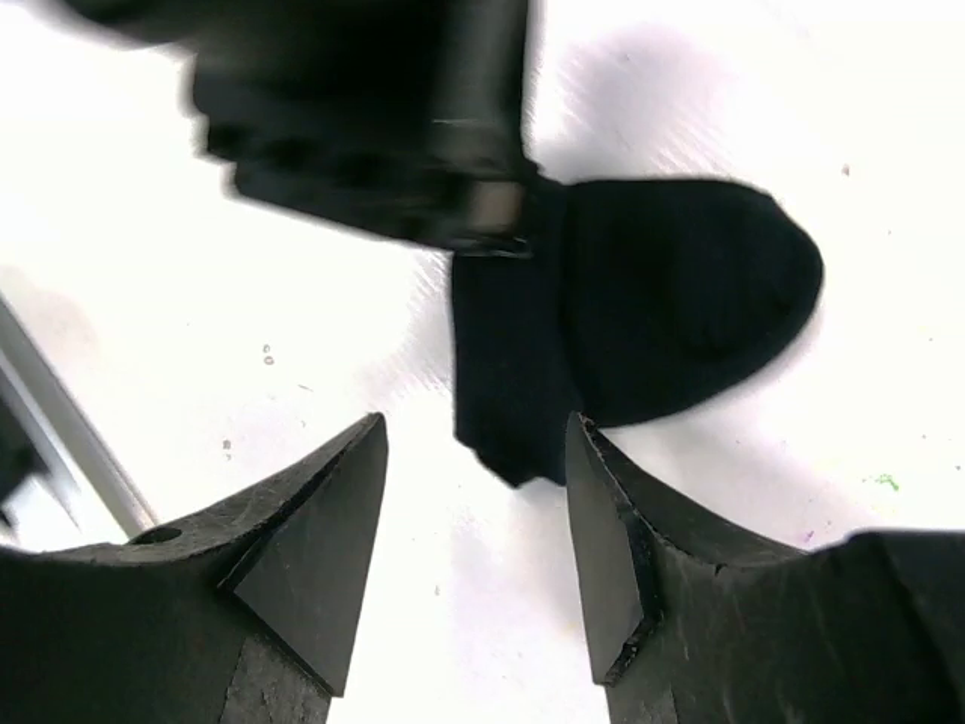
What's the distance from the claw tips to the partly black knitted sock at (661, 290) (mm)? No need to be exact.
88 millimetres

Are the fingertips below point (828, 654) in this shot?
no

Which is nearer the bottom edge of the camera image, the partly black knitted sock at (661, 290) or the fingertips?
the fingertips

